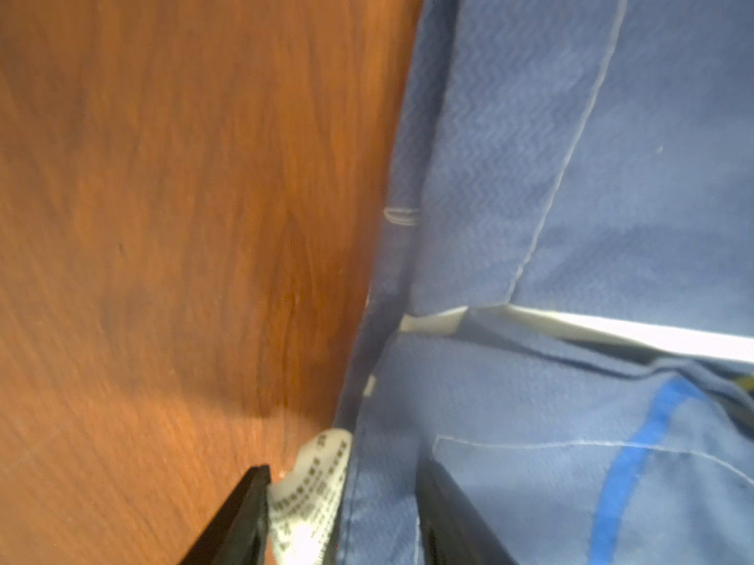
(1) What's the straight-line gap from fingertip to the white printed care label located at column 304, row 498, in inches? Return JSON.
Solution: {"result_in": 0.6}
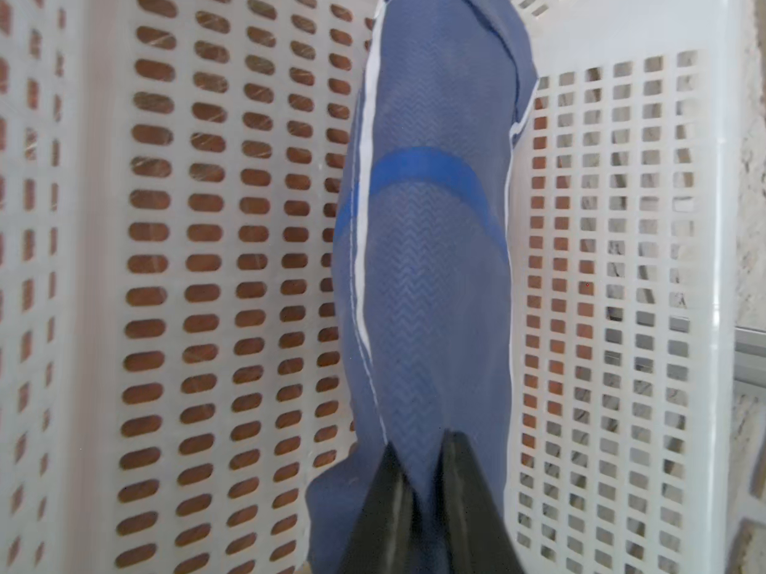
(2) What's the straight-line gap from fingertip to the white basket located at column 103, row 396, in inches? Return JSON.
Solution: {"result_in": 4.2}
